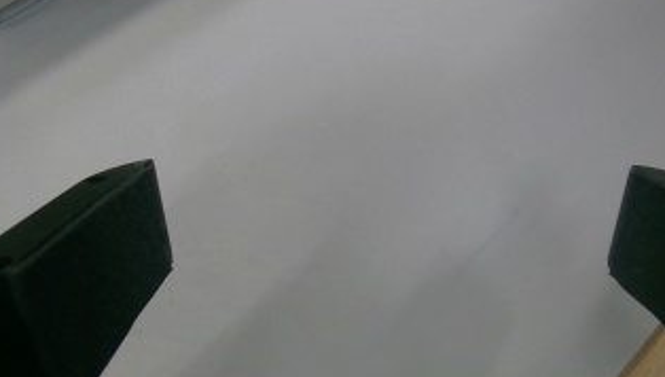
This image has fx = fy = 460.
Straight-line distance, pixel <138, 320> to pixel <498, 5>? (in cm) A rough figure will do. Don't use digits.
Sixteen centimetres
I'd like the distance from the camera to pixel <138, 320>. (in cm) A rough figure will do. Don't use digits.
Thirteen centimetres
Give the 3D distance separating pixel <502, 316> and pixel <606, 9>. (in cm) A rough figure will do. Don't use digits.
Twelve centimetres
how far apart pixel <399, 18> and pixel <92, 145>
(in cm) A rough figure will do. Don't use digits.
Twelve centimetres
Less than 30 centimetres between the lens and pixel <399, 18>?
Yes
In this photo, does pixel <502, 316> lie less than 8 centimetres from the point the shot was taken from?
No
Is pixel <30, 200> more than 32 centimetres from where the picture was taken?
No
